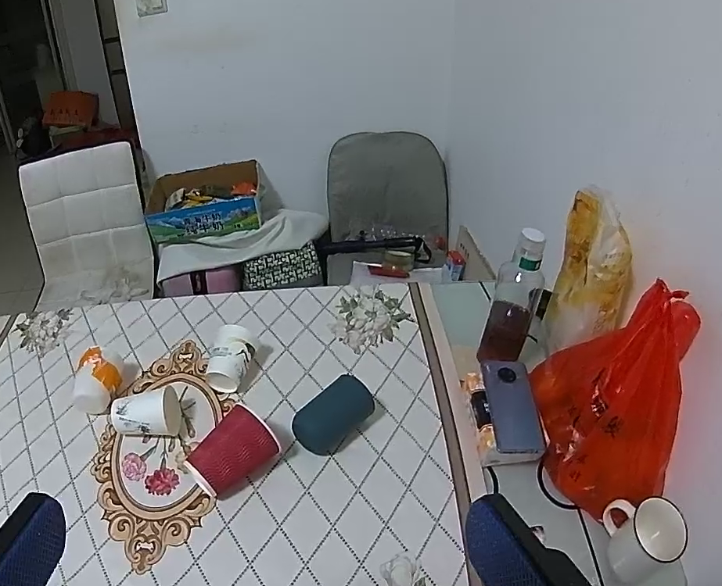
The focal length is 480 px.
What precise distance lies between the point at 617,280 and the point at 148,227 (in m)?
1.237

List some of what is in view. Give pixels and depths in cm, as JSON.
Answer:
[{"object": "phone", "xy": [511, 405], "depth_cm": 62.8}]

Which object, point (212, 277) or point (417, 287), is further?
point (212, 277)

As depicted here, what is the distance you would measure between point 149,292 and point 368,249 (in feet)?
2.258

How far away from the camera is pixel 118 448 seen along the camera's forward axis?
0.590 metres

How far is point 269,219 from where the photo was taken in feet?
4.645

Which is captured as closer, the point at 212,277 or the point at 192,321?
the point at 192,321

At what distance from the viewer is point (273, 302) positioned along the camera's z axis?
863 mm

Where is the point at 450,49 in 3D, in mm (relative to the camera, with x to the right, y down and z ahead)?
(298, -738, 1315)

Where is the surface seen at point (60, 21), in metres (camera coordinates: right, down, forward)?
(-2.309, -2.416, 2.986)

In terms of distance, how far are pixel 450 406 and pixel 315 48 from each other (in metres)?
1.090

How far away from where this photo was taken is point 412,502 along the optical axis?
57.0cm

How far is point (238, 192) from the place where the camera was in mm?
1420

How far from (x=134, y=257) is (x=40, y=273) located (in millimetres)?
1197

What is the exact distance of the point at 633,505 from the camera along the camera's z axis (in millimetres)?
524

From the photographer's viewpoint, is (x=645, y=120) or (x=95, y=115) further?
(x=95, y=115)

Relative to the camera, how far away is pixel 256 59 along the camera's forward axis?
1279 millimetres

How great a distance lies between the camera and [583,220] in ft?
2.166
